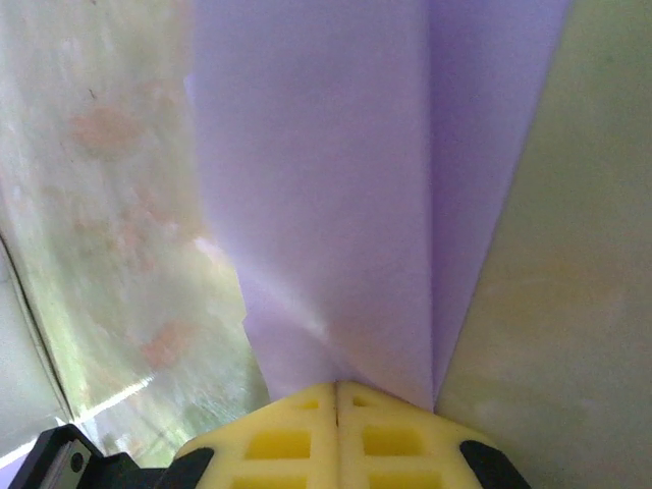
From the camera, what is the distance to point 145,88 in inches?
4.37

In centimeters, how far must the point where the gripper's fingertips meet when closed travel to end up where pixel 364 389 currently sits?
1.2

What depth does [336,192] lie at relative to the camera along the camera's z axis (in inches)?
2.91

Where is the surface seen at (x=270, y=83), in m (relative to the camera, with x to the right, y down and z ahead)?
(-0.011, -0.031, 0.076)

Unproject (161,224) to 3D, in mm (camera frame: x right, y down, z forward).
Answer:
(-56, -7, 131)

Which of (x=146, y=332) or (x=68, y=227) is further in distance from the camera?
(x=68, y=227)

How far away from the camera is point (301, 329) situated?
0.093m

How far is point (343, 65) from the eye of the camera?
0.211 ft

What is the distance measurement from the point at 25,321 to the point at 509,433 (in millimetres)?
468

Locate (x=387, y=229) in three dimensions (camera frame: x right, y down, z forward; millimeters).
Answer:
(10, -3, 70)

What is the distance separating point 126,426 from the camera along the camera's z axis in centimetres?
26.6

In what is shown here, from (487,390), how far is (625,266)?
0.101ft

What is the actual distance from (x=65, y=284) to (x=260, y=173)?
23.1cm

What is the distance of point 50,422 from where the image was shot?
16.72 inches

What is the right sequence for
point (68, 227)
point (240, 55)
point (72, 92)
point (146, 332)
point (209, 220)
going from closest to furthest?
1. point (240, 55)
2. point (209, 220)
3. point (72, 92)
4. point (146, 332)
5. point (68, 227)

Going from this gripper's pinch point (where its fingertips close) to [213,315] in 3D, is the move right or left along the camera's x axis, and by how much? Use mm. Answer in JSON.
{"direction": "left", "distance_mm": 39}

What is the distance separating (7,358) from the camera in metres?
0.384

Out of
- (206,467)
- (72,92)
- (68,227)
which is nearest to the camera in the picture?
(206,467)

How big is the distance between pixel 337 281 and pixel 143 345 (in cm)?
14.3

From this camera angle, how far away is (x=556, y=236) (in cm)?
5.3

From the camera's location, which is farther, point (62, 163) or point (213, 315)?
point (62, 163)

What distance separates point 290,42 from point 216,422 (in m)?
0.141

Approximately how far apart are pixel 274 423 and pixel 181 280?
77 mm

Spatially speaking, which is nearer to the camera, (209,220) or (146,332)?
(209,220)

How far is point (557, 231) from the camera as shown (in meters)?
0.052

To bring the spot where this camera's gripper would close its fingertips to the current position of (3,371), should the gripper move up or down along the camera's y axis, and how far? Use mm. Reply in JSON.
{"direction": "down", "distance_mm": 87}

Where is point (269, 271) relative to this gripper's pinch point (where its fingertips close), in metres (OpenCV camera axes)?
(-0.016, -0.030, 0.001)
